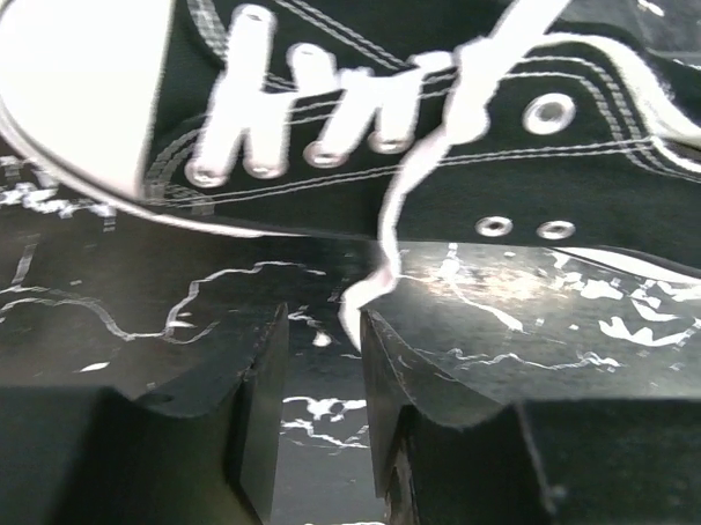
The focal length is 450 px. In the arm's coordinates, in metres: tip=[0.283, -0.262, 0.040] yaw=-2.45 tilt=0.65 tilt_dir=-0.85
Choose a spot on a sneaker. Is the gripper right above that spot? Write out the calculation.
Sneaker: pixel (234, 106)
Where the gripper would land: (329, 294)
Error right in the picture ≈ -0.023 m
Error up in the picture ≈ 0.065 m
Picture right, in the arm's axes = (cos(yaw), sin(yaw)) = (cos(-2.45), sin(-2.45)) = (-0.770, -0.638)
Picture up, in the arm's axes = (-sin(yaw), cos(yaw)) = (0.638, -0.770)
Move = error right × picture right + error up × picture up = -0.023 × (-0.770, -0.638) + 0.065 × (0.638, -0.770) = (0.059, -0.035) m
Target = tip + move = (0.283, -0.262) + (0.059, -0.035) = (0.342, -0.297) m
Length of the move = √(0.059² + (-0.035)²) = 0.069 m
Lined up (within 0.02 m)? 0.069 ≥ 0.02, so no
